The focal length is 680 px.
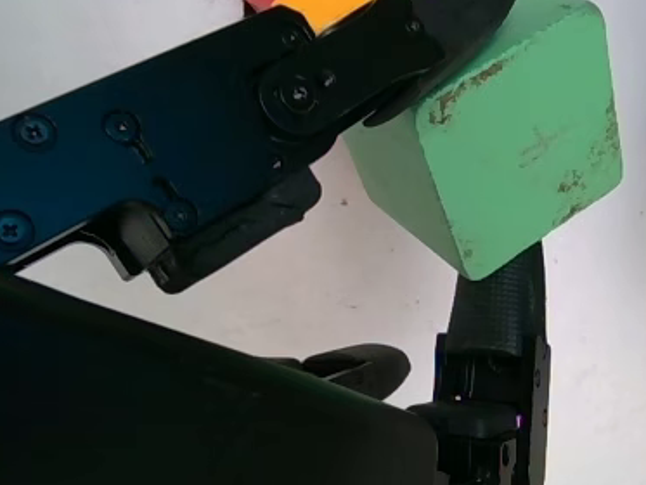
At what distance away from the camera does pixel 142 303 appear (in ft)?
0.98

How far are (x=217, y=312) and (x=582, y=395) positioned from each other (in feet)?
0.83

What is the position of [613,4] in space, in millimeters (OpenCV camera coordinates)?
(134, -110, 305)

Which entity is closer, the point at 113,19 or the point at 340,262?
the point at 113,19

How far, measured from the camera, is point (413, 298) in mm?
346

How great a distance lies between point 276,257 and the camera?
0.31 m

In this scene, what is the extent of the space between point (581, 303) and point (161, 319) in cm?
23.7

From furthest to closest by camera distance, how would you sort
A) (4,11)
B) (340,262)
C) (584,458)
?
(584,458) > (340,262) > (4,11)

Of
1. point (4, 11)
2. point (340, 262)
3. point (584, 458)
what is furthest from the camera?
point (584, 458)

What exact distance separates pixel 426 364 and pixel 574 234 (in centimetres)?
10.7

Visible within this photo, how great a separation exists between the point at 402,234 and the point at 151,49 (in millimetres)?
141

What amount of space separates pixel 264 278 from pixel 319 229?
0.03m

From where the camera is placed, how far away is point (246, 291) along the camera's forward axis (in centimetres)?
31.3

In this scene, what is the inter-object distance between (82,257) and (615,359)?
32.6 cm

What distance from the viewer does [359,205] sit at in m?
0.31

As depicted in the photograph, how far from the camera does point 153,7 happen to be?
24.7 cm

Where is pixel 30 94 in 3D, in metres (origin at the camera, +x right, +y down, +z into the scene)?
(-0.103, -0.052, 0.249)

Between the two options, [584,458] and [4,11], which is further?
[584,458]

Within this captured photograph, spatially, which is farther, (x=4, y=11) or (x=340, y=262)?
(x=340, y=262)

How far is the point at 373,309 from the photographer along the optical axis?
1.120 ft

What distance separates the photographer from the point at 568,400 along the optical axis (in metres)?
0.43

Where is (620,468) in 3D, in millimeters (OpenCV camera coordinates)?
(220, 167, 483)

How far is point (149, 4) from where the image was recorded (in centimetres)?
24.7
